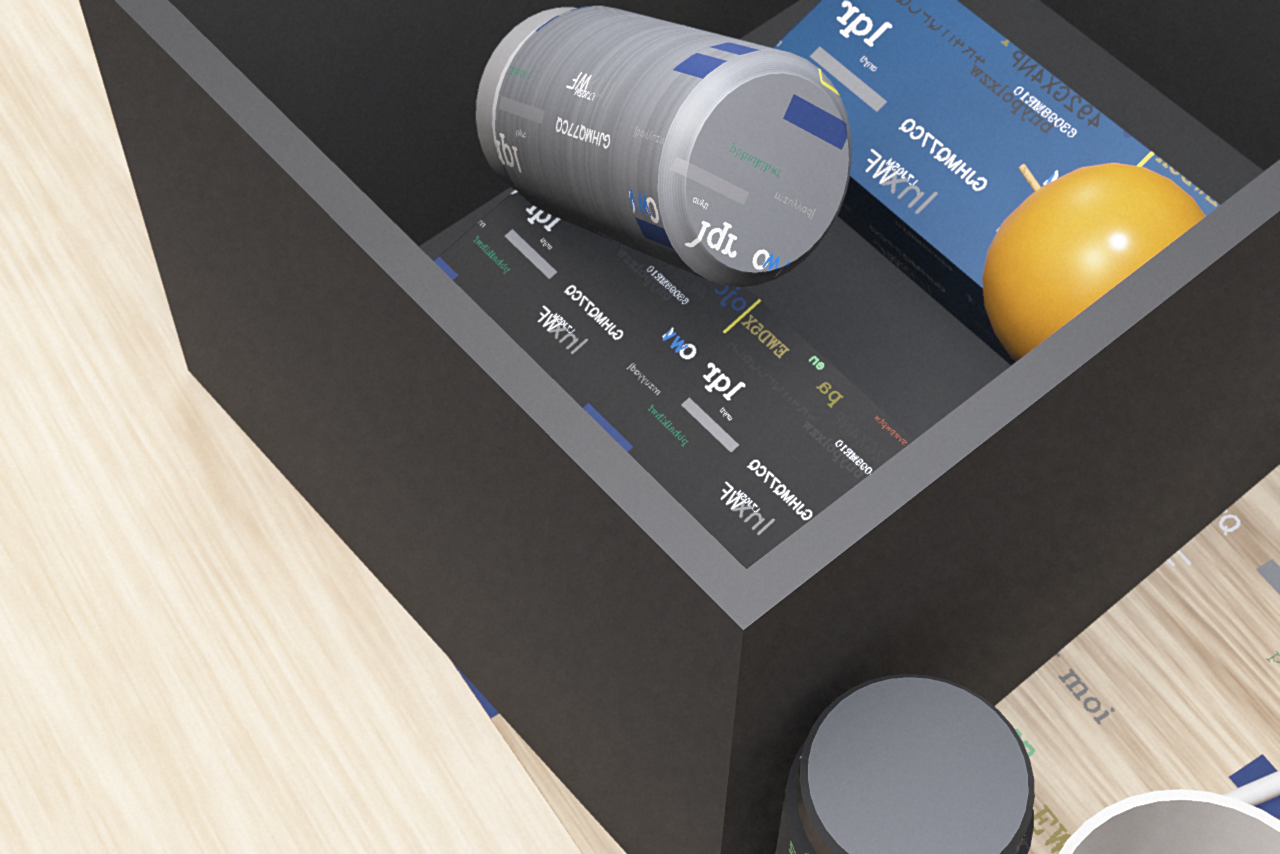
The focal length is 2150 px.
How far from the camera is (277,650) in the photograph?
0.760 metres

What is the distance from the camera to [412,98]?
786mm

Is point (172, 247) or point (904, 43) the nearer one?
point (172, 247)

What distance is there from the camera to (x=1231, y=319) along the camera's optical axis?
2.061 feet

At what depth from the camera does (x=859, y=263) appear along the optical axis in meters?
0.851

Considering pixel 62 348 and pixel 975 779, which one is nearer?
pixel 975 779

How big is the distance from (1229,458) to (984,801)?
22.6cm

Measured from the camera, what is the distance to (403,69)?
0.771 m

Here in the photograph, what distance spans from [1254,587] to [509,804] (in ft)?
0.914

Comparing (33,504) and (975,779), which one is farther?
(33,504)

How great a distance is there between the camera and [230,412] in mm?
808

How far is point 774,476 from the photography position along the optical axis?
2.299ft

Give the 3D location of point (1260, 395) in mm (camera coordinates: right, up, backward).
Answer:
(205, 10, -713)

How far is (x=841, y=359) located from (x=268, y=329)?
234mm

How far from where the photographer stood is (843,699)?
58.3 cm

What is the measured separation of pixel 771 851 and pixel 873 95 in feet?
0.943

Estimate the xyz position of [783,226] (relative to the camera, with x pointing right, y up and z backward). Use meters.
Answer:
(0.043, 0.061, -0.653)
